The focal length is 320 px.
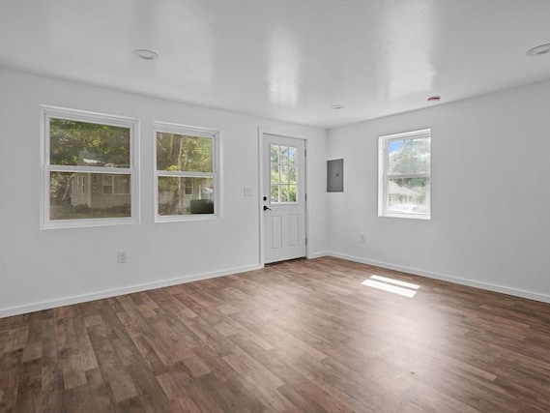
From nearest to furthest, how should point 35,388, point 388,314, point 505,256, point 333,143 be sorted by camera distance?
point 35,388 → point 388,314 → point 505,256 → point 333,143

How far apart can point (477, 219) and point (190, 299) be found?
3.56 meters

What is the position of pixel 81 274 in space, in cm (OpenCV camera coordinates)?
(-209, 73, 346)

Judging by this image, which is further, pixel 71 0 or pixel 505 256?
pixel 505 256

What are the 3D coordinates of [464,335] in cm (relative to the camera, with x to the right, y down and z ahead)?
(156, 106, 260)

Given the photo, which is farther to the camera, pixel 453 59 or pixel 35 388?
pixel 453 59

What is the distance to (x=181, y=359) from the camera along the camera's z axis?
2277 mm

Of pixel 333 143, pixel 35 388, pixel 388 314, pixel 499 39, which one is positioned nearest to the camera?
pixel 35 388

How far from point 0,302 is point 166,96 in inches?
107

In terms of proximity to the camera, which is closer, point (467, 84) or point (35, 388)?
point (35, 388)

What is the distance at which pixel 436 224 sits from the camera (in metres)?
4.30

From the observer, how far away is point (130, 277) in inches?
148

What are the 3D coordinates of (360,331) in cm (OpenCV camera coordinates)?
(72, 106, 270)

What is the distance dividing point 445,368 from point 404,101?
10.3ft

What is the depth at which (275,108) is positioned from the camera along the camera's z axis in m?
4.39

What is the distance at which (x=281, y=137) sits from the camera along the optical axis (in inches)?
207

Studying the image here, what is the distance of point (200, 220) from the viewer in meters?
4.32

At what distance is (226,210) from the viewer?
4574mm

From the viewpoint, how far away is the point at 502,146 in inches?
144

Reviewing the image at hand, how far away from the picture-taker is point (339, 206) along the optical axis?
18.6 feet

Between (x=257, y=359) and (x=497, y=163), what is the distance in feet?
11.4

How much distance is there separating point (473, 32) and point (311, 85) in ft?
5.11

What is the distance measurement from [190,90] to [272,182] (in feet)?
6.58
